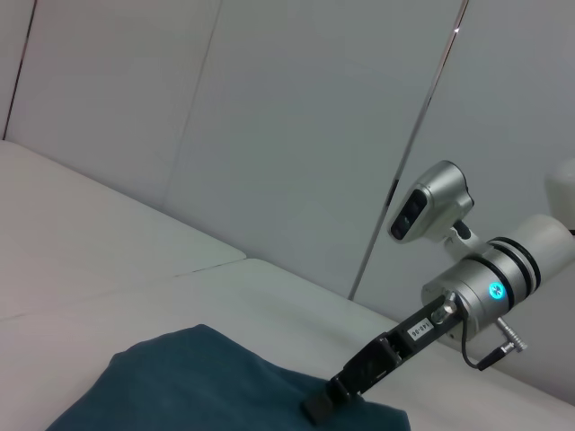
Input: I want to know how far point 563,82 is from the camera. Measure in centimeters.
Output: 71.6 cm
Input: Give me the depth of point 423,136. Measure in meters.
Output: 0.798 m
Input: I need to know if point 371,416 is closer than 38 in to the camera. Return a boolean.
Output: true
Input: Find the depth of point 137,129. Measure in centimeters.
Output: 101.0 cm
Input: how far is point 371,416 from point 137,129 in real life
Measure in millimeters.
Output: 711 mm
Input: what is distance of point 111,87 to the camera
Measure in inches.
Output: 40.3 in
